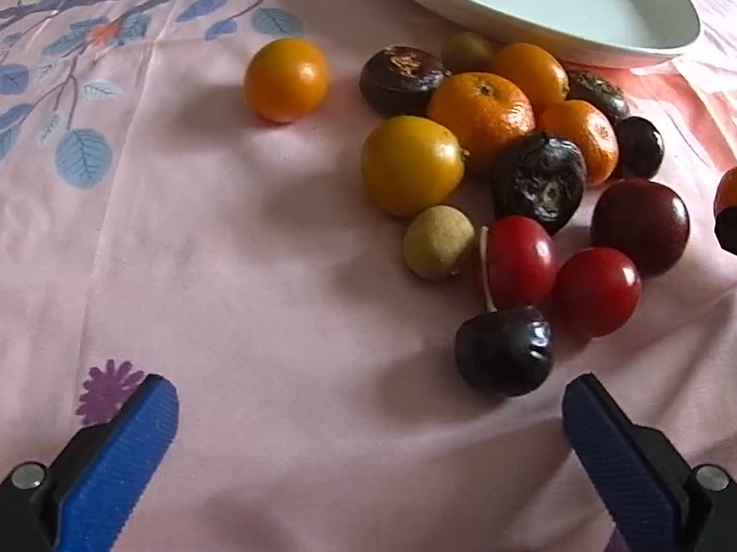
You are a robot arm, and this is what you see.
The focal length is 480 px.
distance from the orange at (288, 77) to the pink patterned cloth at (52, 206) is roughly 114 millimeters
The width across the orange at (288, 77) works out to 35 millimeters.
